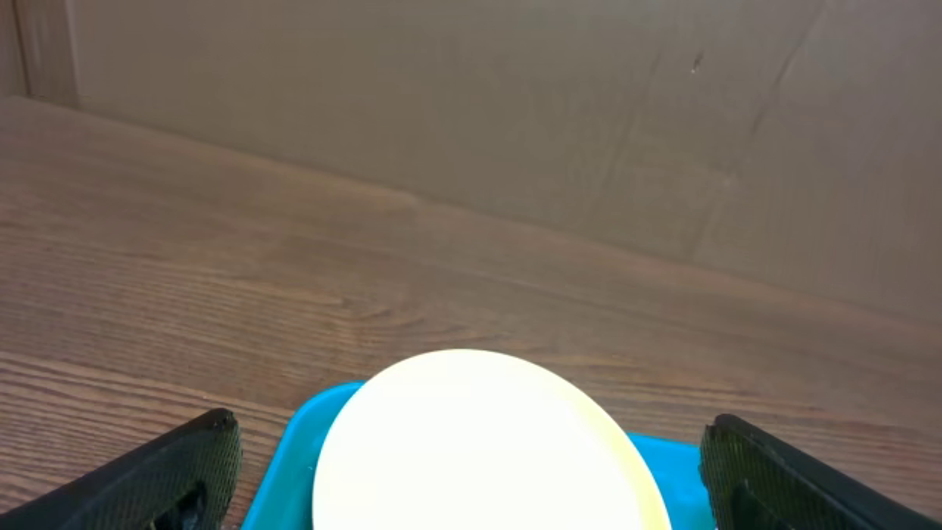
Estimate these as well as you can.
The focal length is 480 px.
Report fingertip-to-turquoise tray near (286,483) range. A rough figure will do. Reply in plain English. I'd put it at 19 cm.
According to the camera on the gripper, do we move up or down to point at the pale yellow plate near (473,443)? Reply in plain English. Should be down.
